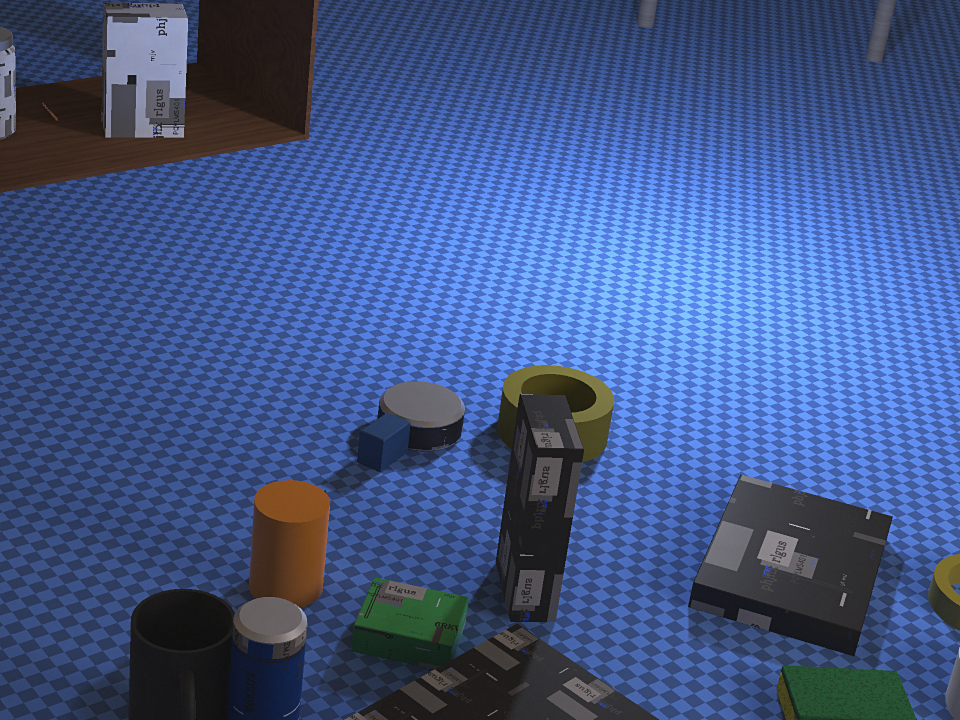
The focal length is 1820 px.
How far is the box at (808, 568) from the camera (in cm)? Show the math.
True size ≈ 14.8 cm
Opposite edges: (711, 541), (873, 586)
Apparent size = √((873 - 711)² + (586 - 541)²) = 168 px
Depth = focal length × true size / apparent size = 1820 × 14.8 / 168 = 160.3 cm
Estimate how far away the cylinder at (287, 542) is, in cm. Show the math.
True size ≈ 6.1 cm
Opposite edges: (252, 540), (325, 546)
Apparent size = √((325 - 252)² + (546 - 540)²) = 73 px
Depth = focal length × true size / apparent size = 1820 × 6.1 / 73 = 152.1 cm
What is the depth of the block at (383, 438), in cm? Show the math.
True size ≈ 5.9 cm
Opposite edges: (380, 471), (386, 413)
Apparent size = √((386 - 380)² + (471 - 413)²) = 58 px
Depth = focal length × true size / apparent size = 1820 × 5.9 / 58 = 185.1 cm
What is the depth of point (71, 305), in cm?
195.9
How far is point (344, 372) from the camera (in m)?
1.90
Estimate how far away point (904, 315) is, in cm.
216.9
